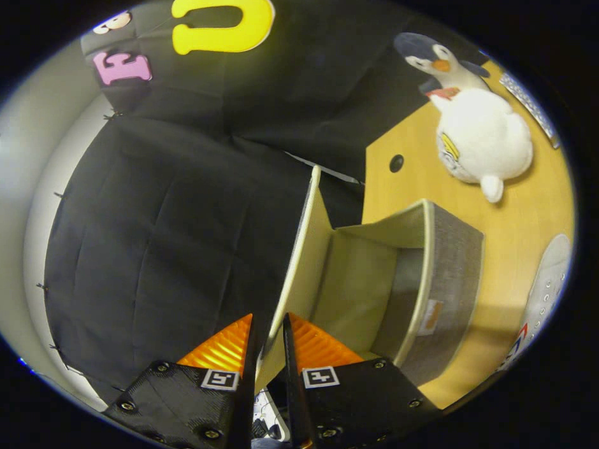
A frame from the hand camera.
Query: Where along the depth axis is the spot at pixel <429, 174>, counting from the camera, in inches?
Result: 15.1
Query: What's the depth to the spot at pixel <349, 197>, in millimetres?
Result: 1020
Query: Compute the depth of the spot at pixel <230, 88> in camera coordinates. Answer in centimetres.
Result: 55.6
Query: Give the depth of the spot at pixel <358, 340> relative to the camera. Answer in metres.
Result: 0.332
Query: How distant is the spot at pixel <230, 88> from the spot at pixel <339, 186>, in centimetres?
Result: 71.1
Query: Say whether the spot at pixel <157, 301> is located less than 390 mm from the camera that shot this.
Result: no
